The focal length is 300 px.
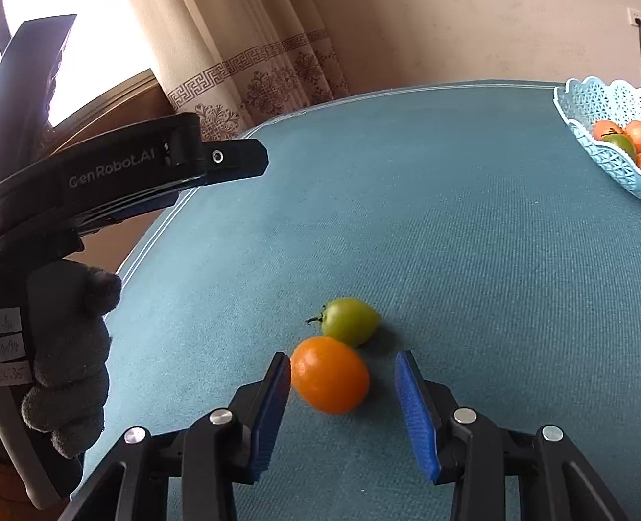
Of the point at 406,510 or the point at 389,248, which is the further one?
the point at 389,248

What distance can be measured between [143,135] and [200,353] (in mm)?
184

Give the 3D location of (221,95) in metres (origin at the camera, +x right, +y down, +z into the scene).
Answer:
(-0.243, -0.400, 0.622)

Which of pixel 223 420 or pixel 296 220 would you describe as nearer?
pixel 223 420

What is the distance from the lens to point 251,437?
0.232 feet

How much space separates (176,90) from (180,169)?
0.71 m

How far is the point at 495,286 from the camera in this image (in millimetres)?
157

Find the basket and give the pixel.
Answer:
[640, 184]

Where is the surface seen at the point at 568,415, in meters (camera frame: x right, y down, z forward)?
(0.117, 0.072, 0.091)

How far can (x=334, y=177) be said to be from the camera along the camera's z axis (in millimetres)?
309

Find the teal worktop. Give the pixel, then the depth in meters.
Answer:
(493, 277), 0.161 meters

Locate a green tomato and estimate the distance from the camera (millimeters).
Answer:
(349, 321), 157 millimeters

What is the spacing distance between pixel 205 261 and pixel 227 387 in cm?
15.2

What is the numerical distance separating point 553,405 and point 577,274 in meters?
0.09

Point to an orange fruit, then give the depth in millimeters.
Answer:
(330, 375), 130 millimeters

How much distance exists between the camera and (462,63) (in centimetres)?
103.8

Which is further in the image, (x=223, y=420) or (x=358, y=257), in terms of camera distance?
(x=358, y=257)

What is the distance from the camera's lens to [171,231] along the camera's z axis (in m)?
0.39

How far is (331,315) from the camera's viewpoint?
0.16m

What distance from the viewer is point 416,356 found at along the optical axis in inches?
5.93

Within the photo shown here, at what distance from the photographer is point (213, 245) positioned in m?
0.31
